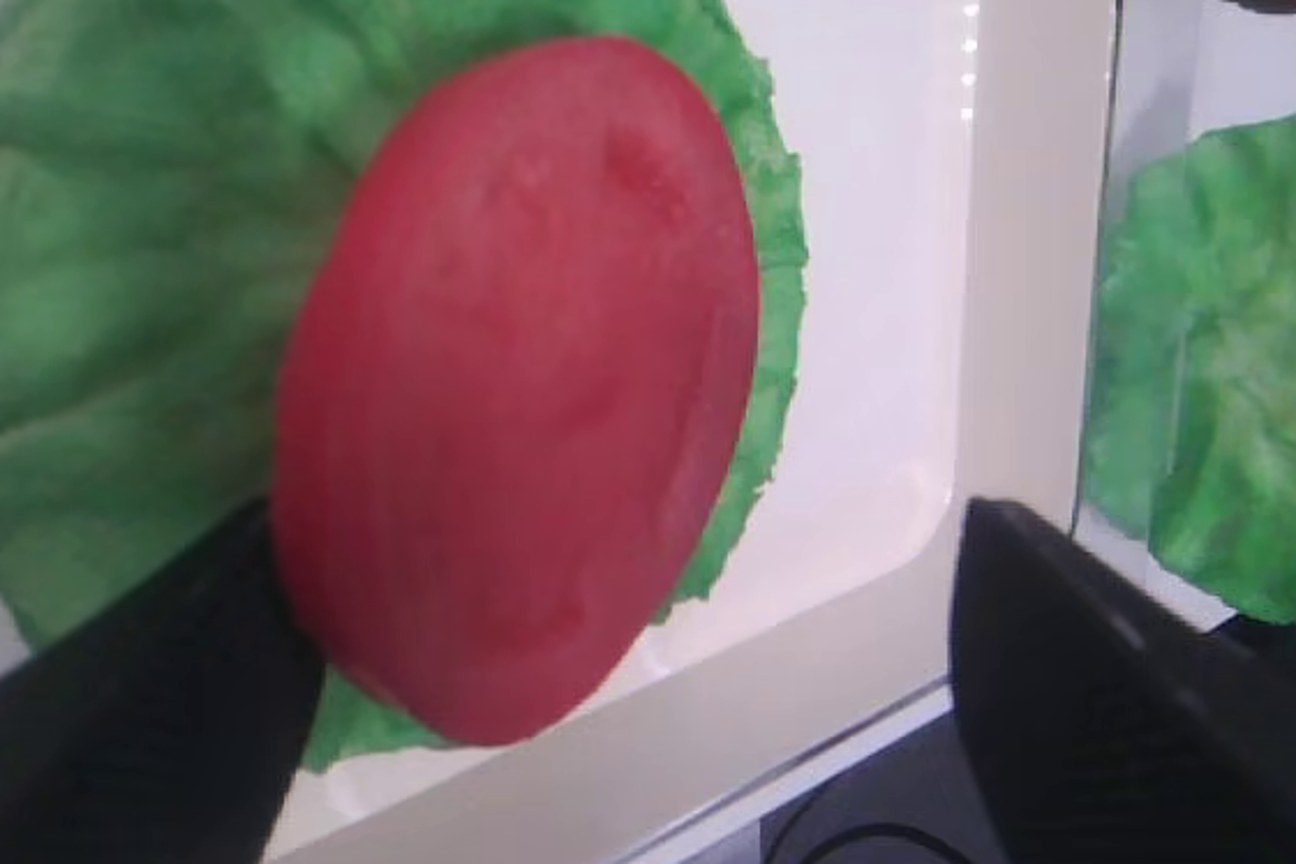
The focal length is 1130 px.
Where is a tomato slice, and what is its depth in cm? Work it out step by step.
Location: (523, 354)
Opposite edges: (380, 696), (662, 58)
Span in pixels = √((662 − 380)² + (696 − 58)²) = 698 px
Physical span ≈ 7.4 cm
Distance from the camera = focal length × physical span / span in pixels = 1130 × 7.4 / 698 = 12.0 cm
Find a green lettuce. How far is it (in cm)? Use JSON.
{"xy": [169, 121], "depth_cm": 12.3}
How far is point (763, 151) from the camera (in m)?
0.166
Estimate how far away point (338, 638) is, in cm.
10.9
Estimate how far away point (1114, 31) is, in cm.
21.4
